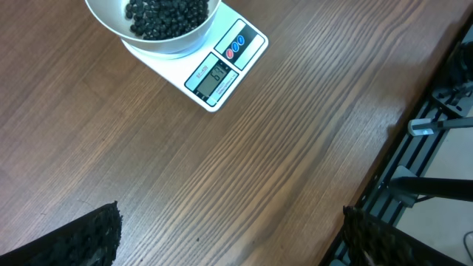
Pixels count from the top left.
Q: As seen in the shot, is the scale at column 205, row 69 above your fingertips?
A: yes
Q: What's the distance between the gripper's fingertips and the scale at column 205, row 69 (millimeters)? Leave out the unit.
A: 296
